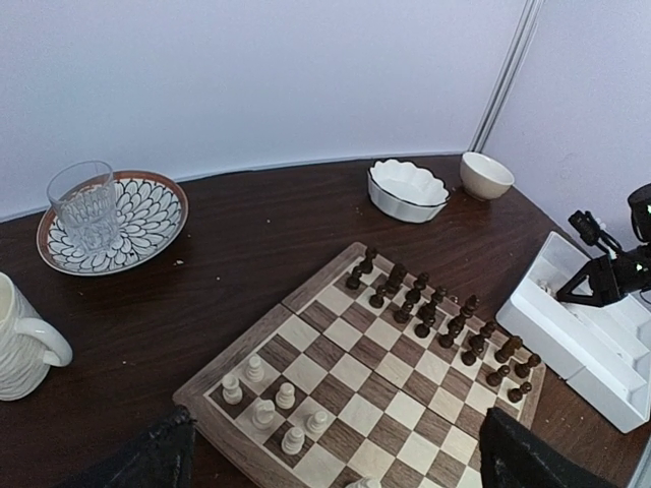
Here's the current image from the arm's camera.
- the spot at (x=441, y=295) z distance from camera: 33.9 cm.
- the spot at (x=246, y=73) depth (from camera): 46.4 cm.
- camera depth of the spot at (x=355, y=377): 29.7 cm.
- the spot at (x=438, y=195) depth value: 55.3 cm.
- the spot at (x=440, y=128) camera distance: 76.0 cm.
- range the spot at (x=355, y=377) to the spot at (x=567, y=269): 47.6 cm.
